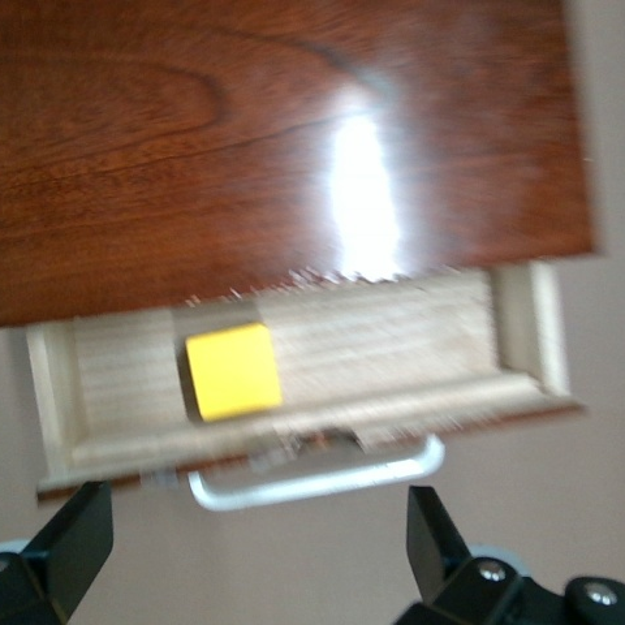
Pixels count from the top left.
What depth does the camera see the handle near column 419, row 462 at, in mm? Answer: About 335 mm
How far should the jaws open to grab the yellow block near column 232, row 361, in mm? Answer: About 54 mm
